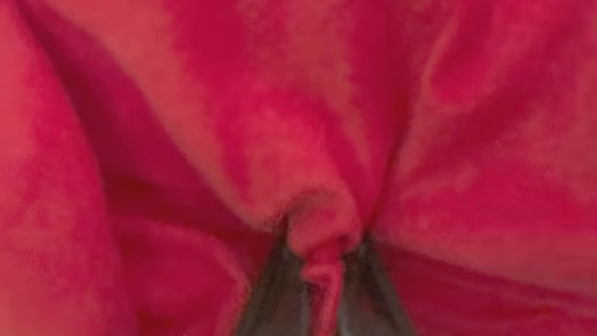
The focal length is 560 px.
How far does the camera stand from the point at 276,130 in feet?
0.32

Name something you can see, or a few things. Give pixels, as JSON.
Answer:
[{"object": "shirt", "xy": [244, 23]}]

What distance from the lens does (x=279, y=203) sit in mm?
93

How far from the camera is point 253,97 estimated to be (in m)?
0.10

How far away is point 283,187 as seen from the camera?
0.307 feet

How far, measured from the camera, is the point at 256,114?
9.7 cm
